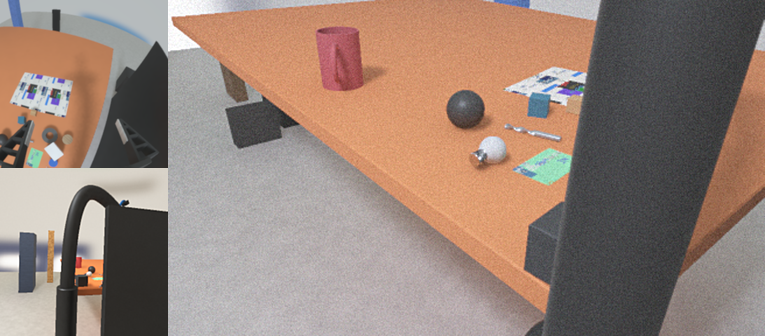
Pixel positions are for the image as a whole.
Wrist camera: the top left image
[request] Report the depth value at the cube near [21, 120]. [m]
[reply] 0.328 m
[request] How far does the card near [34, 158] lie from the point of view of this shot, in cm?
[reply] 27.5 cm
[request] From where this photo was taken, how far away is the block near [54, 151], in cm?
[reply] 26.9 cm
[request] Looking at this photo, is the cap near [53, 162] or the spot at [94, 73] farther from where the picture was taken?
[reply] the spot at [94, 73]
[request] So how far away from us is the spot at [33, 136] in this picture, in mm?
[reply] 329 mm
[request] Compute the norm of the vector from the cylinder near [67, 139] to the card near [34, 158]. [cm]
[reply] 16.7 cm
